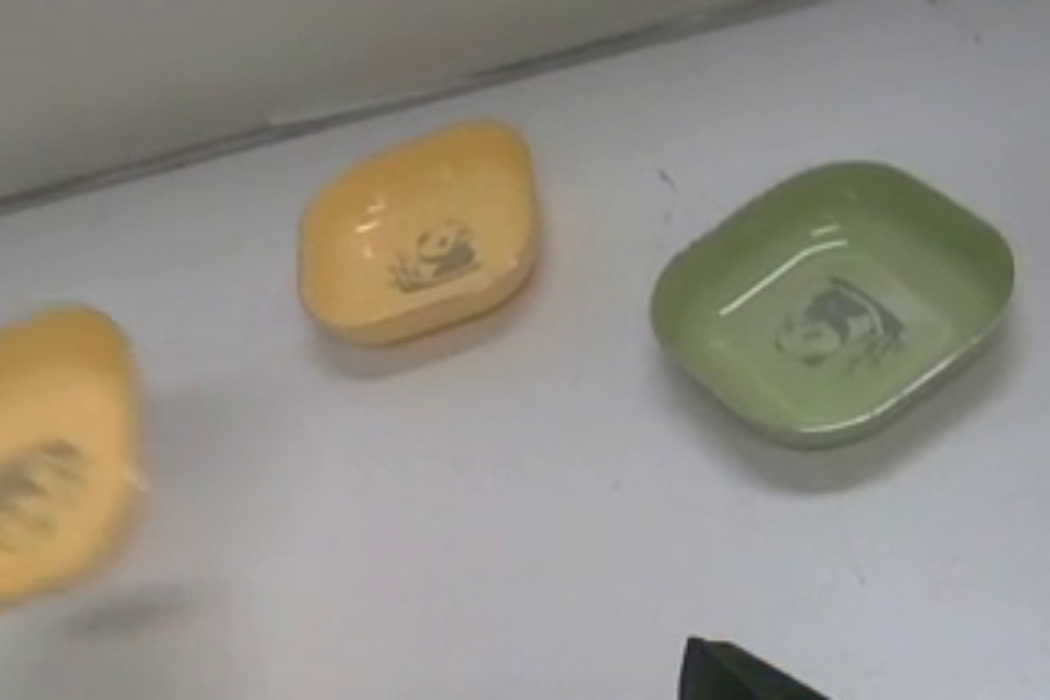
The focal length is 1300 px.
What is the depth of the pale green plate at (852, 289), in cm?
58.4
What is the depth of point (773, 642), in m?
0.544
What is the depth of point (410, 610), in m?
0.629
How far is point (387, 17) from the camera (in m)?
0.834
